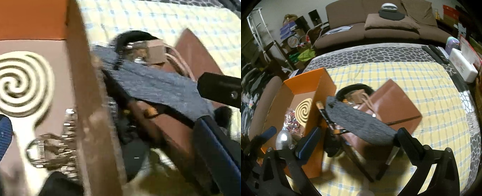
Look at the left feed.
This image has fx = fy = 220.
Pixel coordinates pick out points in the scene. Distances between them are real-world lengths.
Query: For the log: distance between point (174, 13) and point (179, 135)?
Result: around 12.0 inches
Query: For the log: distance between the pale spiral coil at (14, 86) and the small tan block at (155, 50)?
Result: around 6.6 inches
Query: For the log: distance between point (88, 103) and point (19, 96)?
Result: around 3.0 inches
